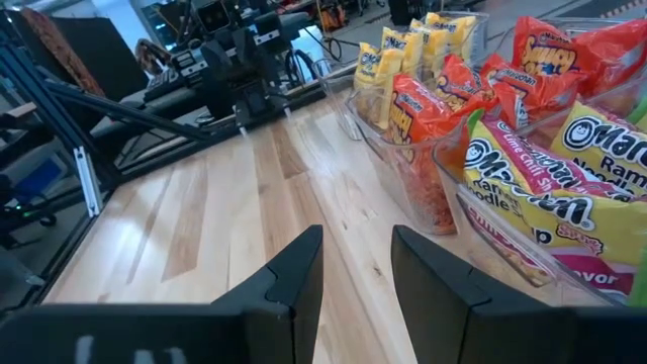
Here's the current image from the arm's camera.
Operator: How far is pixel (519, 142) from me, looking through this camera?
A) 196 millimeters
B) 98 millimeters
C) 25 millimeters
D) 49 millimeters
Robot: A) 196 millimeters
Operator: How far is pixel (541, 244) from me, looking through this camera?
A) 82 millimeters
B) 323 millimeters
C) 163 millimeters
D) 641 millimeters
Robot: C) 163 millimeters
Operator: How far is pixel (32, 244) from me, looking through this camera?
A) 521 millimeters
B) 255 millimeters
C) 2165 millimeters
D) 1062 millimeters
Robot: C) 2165 millimeters
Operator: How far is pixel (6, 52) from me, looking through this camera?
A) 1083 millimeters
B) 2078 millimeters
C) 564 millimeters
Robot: C) 564 millimeters
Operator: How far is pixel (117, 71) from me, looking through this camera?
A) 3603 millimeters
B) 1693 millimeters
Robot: A) 3603 millimeters
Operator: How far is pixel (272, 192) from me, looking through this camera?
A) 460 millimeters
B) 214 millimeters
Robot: A) 460 millimeters
